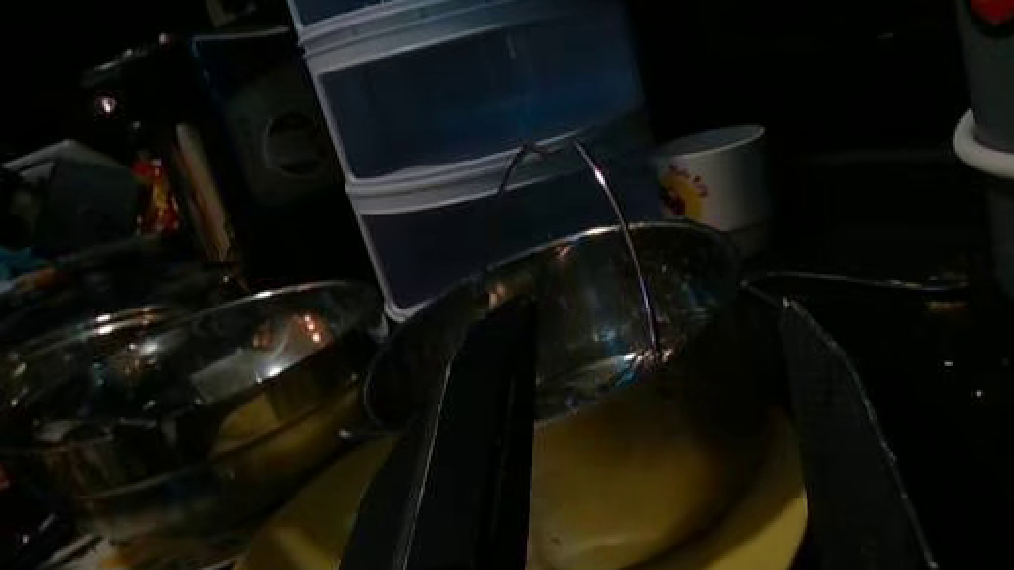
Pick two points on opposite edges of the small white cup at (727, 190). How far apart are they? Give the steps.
Actual size ≈ 7.2 cm
Endpoints: (662, 198), (767, 186)
Size in pixels = sqrt((767 - 662)^2 + (198 - 186)^2) = 106 px
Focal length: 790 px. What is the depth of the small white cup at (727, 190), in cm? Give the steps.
Distance from the camera = focal length * actual size / size in pixels = 790 * 7.2 / 106 = 53.7 cm
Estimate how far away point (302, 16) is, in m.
0.530
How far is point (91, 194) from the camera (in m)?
1.058
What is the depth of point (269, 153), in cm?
77.0
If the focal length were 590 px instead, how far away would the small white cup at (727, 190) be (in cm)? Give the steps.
Distance from the camera = focal length * actual size / size in pixels = 590 * 7.2 / 106 = 40.1 cm
